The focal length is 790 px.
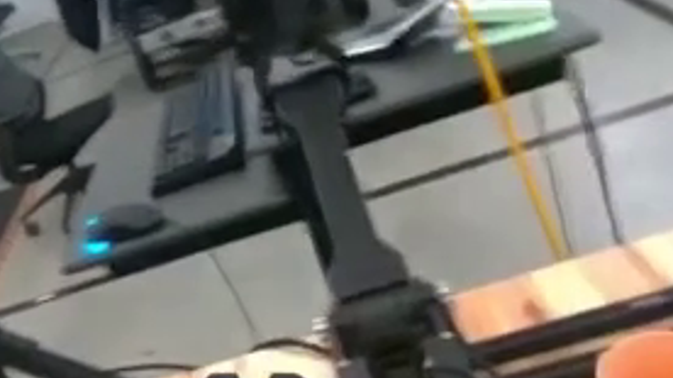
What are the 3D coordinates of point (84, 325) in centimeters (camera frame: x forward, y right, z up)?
(273.5, -91.4, -49.2)

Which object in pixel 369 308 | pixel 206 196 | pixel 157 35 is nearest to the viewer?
pixel 157 35

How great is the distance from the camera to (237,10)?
44.2 cm

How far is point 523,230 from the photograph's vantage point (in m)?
2.69

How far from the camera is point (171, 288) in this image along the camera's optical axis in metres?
2.79

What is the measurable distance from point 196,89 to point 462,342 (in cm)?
98.7

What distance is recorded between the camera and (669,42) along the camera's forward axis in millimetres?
3673

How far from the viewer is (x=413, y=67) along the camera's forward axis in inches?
46.50

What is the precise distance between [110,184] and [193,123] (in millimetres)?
187

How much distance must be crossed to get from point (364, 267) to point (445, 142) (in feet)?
8.97

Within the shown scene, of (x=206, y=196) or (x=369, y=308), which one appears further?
(x=206, y=196)

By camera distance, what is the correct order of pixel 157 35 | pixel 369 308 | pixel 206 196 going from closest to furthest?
pixel 157 35, pixel 369 308, pixel 206 196

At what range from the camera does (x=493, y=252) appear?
103.54 inches

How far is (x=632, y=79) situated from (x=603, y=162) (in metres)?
0.64

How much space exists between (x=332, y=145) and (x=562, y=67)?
18.11 inches

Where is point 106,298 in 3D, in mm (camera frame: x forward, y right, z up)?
(2866, -869, -411)

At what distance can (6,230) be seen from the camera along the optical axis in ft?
12.13

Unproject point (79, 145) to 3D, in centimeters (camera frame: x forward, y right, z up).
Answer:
(329.4, -110.5, 19.2)

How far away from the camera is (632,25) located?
3.93 meters

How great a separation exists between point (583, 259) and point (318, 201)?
32.6 cm

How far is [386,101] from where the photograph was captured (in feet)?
3.65
